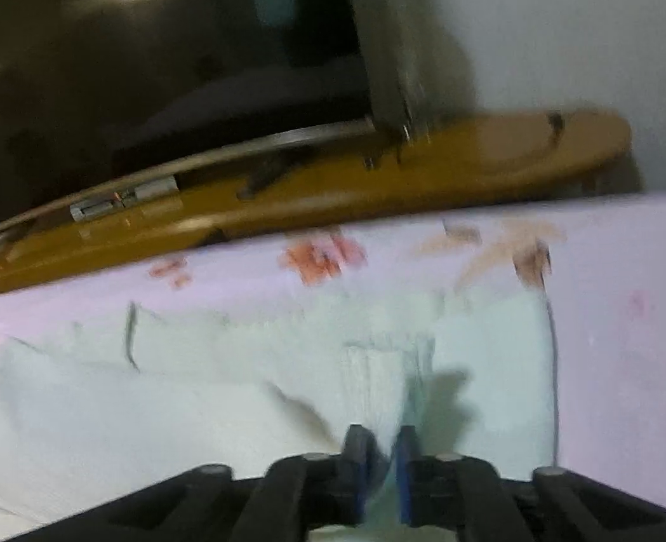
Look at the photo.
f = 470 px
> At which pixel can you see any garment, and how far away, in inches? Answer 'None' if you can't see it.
x=389, y=383, 6.2 inches
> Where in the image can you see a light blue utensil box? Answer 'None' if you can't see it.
None
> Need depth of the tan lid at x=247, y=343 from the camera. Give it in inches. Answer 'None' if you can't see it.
None
